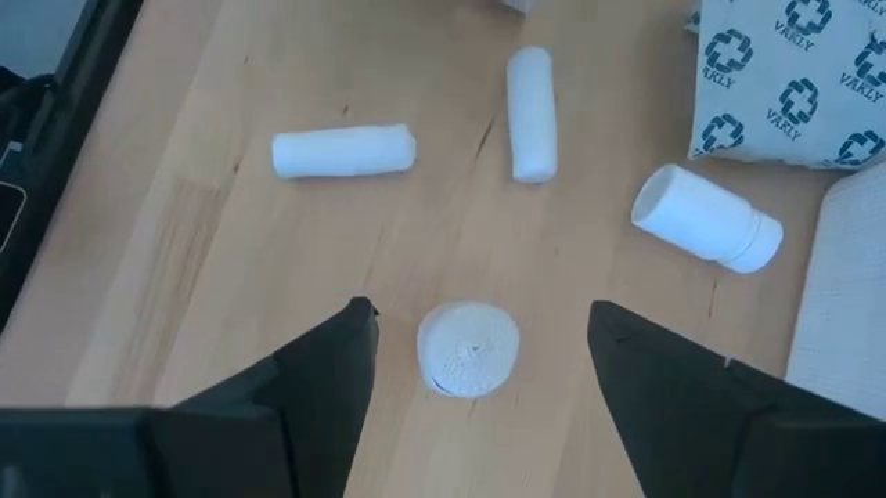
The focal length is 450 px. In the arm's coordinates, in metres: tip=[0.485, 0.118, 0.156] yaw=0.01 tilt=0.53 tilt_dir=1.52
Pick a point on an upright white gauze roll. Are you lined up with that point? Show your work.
Upright white gauze roll: at (468, 350)
Spot straight below the gripper: (453, 326)
Error right in the picture: about 0.007 m
Error up in the picture: about -0.011 m
Picture right, in the arm's axes = (cos(yaw), sin(yaw)) = (cos(0.01), sin(0.01)) = (1.000, 0.010)
Picture up, in the arm's axes = (-sin(yaw), cos(yaw)) = (-0.010, 1.000)
Move = error right * picture right + error up * picture up = 0.007 * (1.000, 0.010) + (-0.011) * (-0.010, 1.000) = (0.007, -0.011) m
Target = tip + move = (0.485, 0.118) + (0.007, -0.011) = (0.492, 0.107) m
Distance to move = sqrt(0.007^2 + (-0.011)^2) = 0.013 m
Lined up (within 0.02 m)? 0.013 < 0.02, so yes
